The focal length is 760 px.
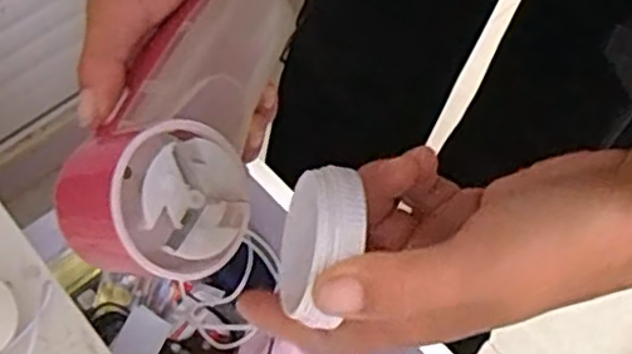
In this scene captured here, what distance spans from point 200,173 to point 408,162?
79 mm

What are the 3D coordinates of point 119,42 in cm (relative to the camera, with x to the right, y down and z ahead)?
(-7.7, -5.3, 29.7)

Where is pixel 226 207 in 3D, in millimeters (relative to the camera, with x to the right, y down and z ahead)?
(-32, 11, 271)

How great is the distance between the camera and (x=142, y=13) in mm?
303

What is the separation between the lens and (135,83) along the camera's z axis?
0.302 m

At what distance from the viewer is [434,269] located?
230mm

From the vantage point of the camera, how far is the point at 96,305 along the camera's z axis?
23.45 inches

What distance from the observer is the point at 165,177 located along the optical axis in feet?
0.839

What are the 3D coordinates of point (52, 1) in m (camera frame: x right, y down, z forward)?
(-0.287, -0.191, 0.809)

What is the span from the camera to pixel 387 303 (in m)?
0.230

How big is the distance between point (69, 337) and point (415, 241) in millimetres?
259

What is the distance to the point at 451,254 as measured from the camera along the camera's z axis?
0.758ft

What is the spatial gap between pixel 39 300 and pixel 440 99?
15.70 inches

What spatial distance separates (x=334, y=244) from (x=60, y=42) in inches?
27.62

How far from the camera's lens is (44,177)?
1.024 m

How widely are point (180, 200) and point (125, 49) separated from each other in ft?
0.248

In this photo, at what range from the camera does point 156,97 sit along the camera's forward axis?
0.974 ft

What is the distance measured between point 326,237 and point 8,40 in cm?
67.4
